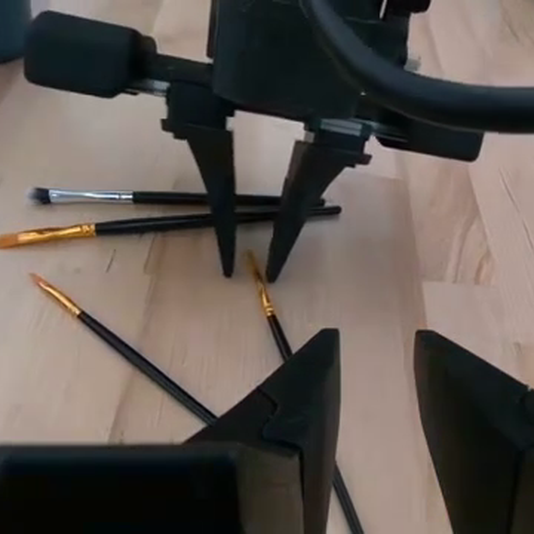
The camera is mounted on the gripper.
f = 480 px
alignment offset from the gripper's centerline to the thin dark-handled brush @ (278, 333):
Left by 0.038 m, down by 0.049 m.
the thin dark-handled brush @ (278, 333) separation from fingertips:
0.122 m.
